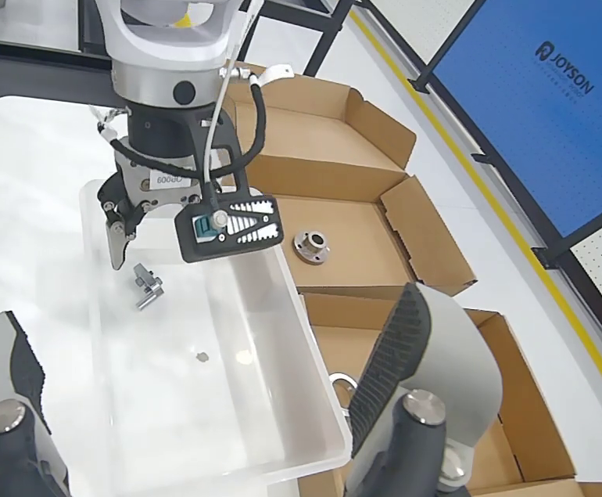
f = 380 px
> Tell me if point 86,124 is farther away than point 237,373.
yes
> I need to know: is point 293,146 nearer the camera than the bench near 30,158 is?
no
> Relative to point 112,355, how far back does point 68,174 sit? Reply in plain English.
The depth of point 68,174 exceeds that of point 112,355 by 3.6 inches.
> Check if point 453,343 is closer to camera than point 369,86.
yes
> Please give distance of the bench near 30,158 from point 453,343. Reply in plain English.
Taking depth into account, the bench near 30,158 and point 453,343 are 19.8 inches apart.
